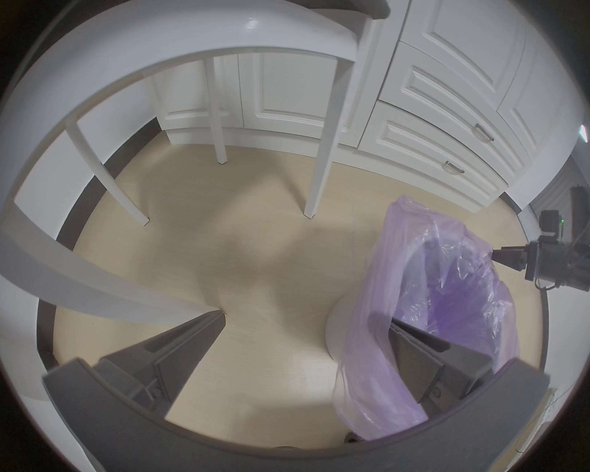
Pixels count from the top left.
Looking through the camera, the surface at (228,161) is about 52 cm away.
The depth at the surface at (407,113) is 33 cm.
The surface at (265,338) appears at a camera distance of 28 cm.
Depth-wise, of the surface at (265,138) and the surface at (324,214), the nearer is the surface at (324,214).
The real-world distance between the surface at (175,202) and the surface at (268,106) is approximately 42 cm.
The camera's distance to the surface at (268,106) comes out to 41 cm.
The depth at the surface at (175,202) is 41 cm.
